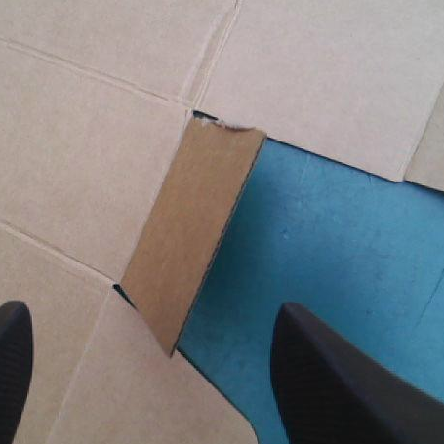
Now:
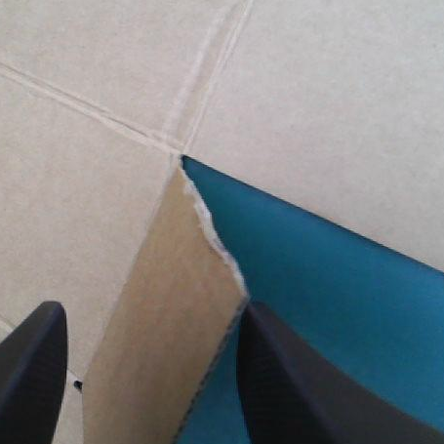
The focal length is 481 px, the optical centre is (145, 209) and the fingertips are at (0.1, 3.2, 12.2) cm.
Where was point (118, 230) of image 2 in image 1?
[147, 167]
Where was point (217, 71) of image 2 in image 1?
[217, 54]
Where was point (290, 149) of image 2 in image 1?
[267, 102]
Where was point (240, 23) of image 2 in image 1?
[231, 24]
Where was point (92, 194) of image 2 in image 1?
[126, 144]
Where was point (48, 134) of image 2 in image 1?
[90, 103]
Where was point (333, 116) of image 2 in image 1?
[293, 79]
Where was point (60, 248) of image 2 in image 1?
[101, 185]
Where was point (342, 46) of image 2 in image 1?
[296, 36]
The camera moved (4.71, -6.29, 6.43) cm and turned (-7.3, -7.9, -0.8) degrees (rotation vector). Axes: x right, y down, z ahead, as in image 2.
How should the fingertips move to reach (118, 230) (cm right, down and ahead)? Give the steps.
Same point in image 1: (147, 167)
Lens distortion: small
Corrected for the turn = (147, 167) rotated by (7.3, 7.9, 0.8) degrees = (216, 104)
Parallax in y = 104 - 230 = -126 px
Pixels from centre = 104 - 209 = -105 px
Depth = (focal length × move down - pixels from centre × move ahead) / parallax = (481 × (-6.29) - (-105) × 6.43) / (-126) = (-3025.49 - (-675.15)) / (-126) = -2350.34 / (-126) = 18.7 cm
Right of the camera = (x - centre x) × depth / focal length = (118 - 145) × 18.7 / 481 = -1.0 cm
Down from the camera = (y - centre y) × depth / focal length = (230 - 209) × 18.7 / 481 = 0.8 cm
Offset = (right, down, depth) - fingertips = (-1.0, 0.8, 18.7) - (0.1, 3.2, 12.2) = (-1.1, -2.4, 6.5) cm
Between the fingers? no
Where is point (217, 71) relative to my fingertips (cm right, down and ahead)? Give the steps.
Same point in image 1: (217, 54)
Lens distortion: small
Corrected for the turn = (217, 54) rotated by (7.3, 7.9, 0.8) degrees = (295, -22)
Parallax in y = -22 - 71 = -93 px
Pixels from centre = -22 - 209 = -231 px
Depth = (focal length × move down - pixels from centre × move ahead) / parallax = (481 × (-6.29) - (-231) × 6.43) / (-93) = (-3025.49 - (-1485.33)) / (-93) = -1540.16 / (-93) = 16.6 cm
Right of the camera = (x - centre x) × depth / focal length = (217 - 145) × 16.6 / 481 = 2.5 cm
Down from the camera = (y - centre y) × depth / focal length = (71 - 209) × 16.6 / 481 = -4.8 cm
Offset = (right, down, depth) - fingertips = (2.5, -4.8, 16.6) - (0.1, 3.2, 12.2) = (2.4, -8.0, 4.4) cm
Between the fingers? no
